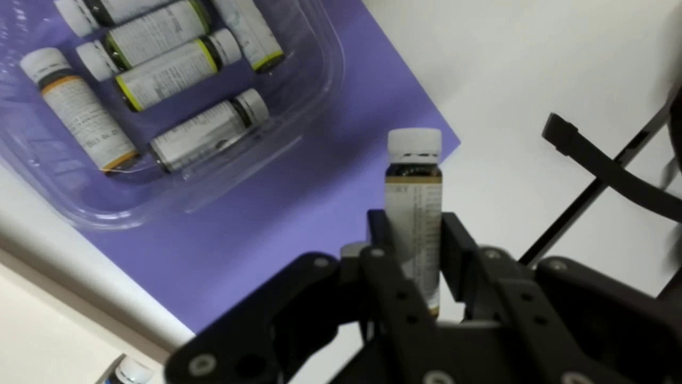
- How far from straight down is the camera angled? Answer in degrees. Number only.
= 20
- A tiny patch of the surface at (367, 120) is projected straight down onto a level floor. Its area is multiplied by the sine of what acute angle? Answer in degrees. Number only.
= 89
